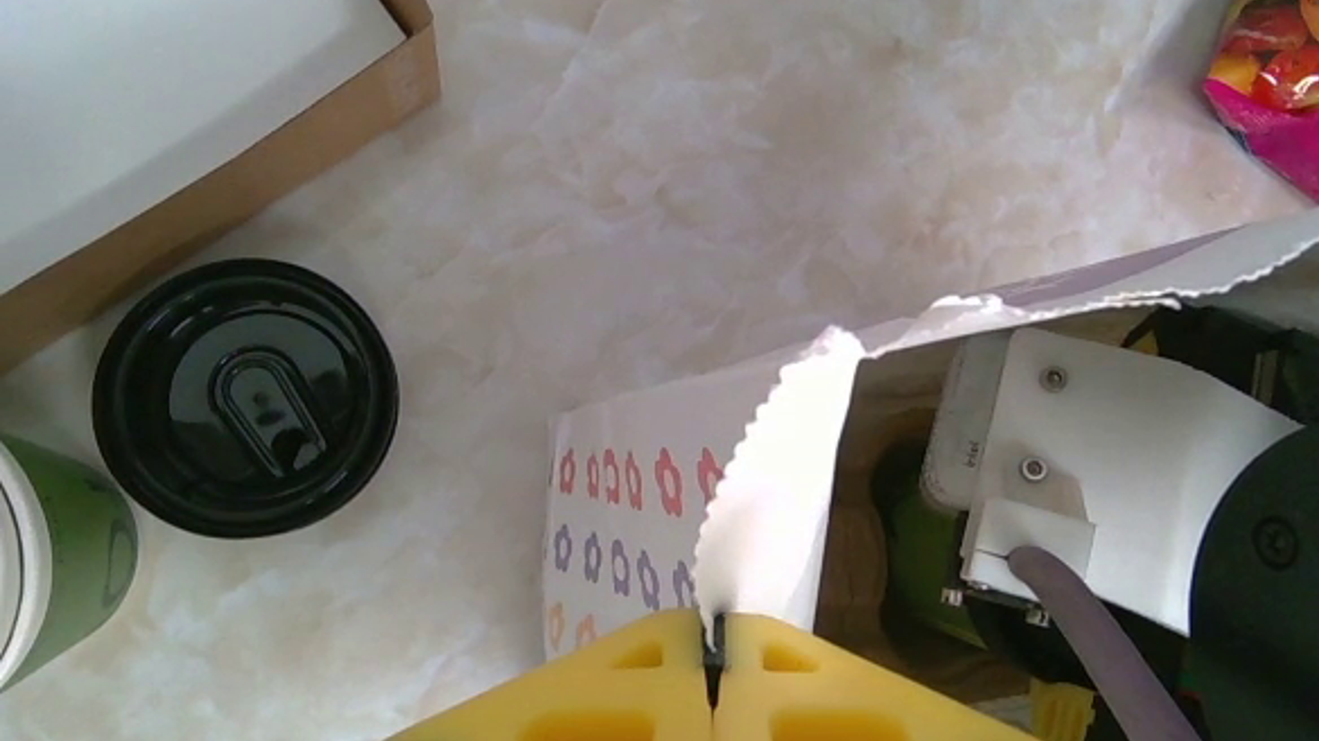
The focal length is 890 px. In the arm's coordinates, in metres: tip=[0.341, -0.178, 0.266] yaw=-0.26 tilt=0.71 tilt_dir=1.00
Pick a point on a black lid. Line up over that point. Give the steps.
Black lid: at (242, 403)
Spot straight below the gripper: (535, 568)
Gap right in the image ≈ -0.102 m
Gap up in the image ≈ 0.054 m
Image right, in the arm's axes = (cos(yaw), sin(yaw)) = (cos(-0.26), sin(-0.26)) = (0.966, -0.257)
Image up, in the arm's axes = (-sin(yaw), cos(yaw)) = (0.257, 0.966)
Move = gap right × image right + gap up × image up = -0.102 × (0.966, -0.257) + 0.054 × (0.257, 0.966) = (-0.085, 0.078) m
Goal = tip + move = (0.341, -0.178) + (-0.085, 0.078) = (0.256, -0.100) m
Length of the move = √((-0.085)² + 0.078²) = 0.115 m
Lined up before moving (within 0.02 m)? 0.115 ≥ 0.02, so no
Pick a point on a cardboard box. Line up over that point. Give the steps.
Cardboard box: at (68, 294)
Spot straight below the gripper: (535, 568)
Gap right in the image ≈ -0.153 m
Gap up in the image ≈ 0.084 m
Image right, in the arm's axes = (cos(yaw), sin(yaw)) = (cos(-0.26), sin(-0.26)) = (0.966, -0.257)
Image up, in the arm's axes = (-sin(yaw), cos(yaw)) = (0.257, 0.966)
Move = gap right × image right + gap up × image up = -0.153 × (0.966, -0.257) + 0.084 × (0.257, 0.966) = (-0.126, 0.120) m
Goal = tip + move = (0.341, -0.178) + (-0.126, 0.120) = (0.215, -0.058) m
Length of the move = √((-0.126)² + 0.120²) = 0.174 m
Lined up before moving (within 0.02 m)? 0.174 ≥ 0.02, so no
